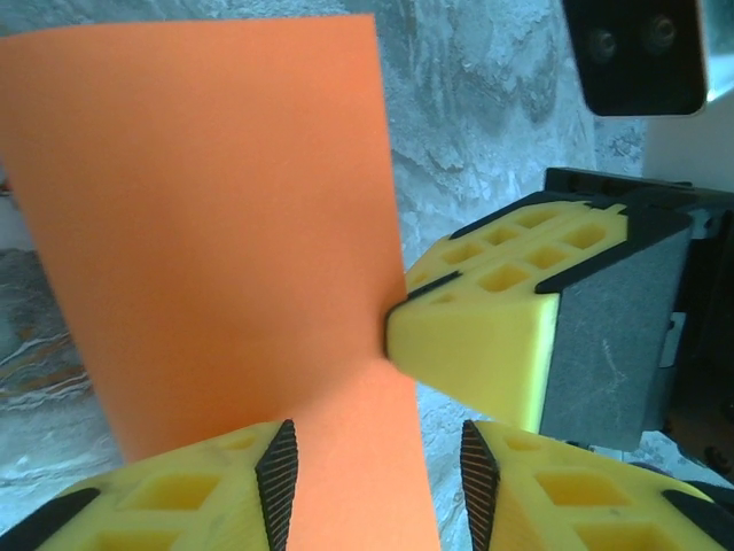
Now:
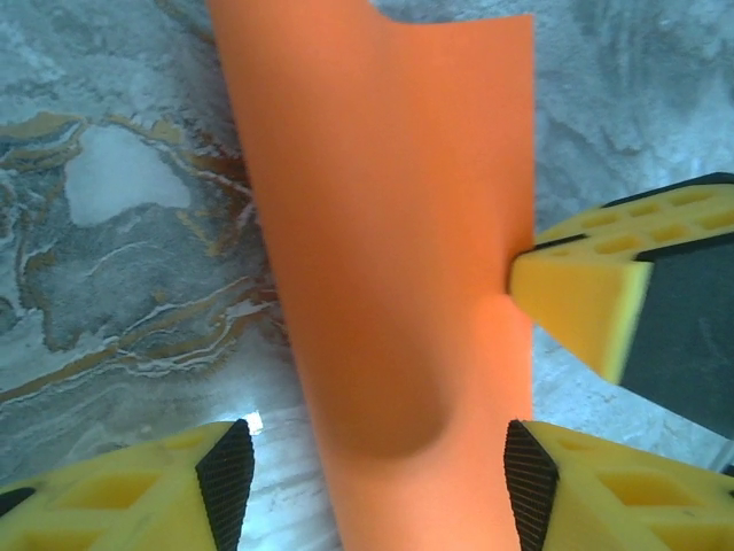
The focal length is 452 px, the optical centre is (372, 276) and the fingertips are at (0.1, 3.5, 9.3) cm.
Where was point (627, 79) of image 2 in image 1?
[444, 112]
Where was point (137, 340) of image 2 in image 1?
[6, 376]
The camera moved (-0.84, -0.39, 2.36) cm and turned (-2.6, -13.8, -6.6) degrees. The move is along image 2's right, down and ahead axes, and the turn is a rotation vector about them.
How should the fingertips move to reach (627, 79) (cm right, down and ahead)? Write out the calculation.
Same point in image 1: (444, 112)
Lens distortion: too large to triangulate
Estimated depth ≈ 20.2 cm
Right of the camera ≈ 11.6 cm
Down from the camera ≈ -8.9 cm
Offset = (right, down, depth) − fingertips = (11.6, -8.9, 20.2) − (0.1, 3.5, 9.3) = (11.5, -12.4, 10.9) cm
Between the fingers? no
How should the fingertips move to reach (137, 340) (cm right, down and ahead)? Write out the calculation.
Same point in image 1: (6, 376)
Lens distortion: small
Without the rotation = (6, 376) rotated by (2.6, 13.8, 6.6) degrees = (155, 311)
Disparity in y = 311 − 340 = -29 px
Pixels from centre = 311 − 276 = 35 px
Depth = (focal length × move down − pixels from centre × move ahead) ÷ disparity = (452 × (-0.39) − 35 × 2.36) ÷ (-29) = (-176.28 − 82.6) ÷ (-29) = -258.88 ÷ (-29) = 8.9 cm
Right of the camera = (x − centre x) × depth ÷ focal length = (137 − 372) × 8.9 ÷ 452 = -4.6 cm
Down from the camera = (y − centre y) × depth ÷ focal length = (340 − 276) × 8.9 ÷ 452 = 1.3 cm
Offset = (right, down, depth) − fingertips = (-4.6, 1.3, 8.9) − (0.1, 3.5, 9.3) = (-4.7, -2.2, -0.4) cm
Between the fingers? no
